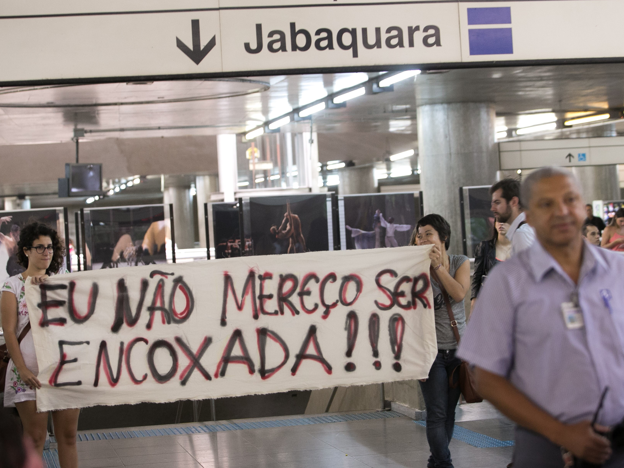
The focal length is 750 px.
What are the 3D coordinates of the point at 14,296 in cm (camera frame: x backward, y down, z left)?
(-469, 39, 186)

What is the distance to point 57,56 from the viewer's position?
467cm

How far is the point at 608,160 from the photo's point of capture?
727 inches

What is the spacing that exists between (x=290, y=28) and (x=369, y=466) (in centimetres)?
327

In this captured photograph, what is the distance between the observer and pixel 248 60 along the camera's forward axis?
188 inches

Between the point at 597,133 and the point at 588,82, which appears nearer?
the point at 588,82

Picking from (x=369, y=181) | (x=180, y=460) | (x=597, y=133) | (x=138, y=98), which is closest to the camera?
(x=180, y=460)

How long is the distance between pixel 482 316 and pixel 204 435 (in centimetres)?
498

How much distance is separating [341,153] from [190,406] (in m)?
20.5

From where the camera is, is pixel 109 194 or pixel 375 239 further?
pixel 109 194

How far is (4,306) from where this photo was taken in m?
4.66

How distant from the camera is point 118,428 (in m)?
8.44

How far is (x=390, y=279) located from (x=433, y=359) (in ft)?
2.12

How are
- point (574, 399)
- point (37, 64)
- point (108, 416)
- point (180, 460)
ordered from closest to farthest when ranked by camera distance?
point (574, 399), point (37, 64), point (180, 460), point (108, 416)

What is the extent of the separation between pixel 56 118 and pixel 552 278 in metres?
18.2

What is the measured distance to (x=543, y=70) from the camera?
593 inches

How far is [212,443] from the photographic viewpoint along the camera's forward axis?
664cm

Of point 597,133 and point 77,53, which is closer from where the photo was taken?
point 77,53

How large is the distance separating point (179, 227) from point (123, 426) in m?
29.5

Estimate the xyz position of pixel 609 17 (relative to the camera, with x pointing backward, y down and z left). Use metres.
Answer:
(-5.12, -1.45, -2.00)

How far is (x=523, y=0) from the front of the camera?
199 inches

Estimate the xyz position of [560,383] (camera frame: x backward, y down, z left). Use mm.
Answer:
(-2334, 458, -762)

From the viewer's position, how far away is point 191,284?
17.5 feet
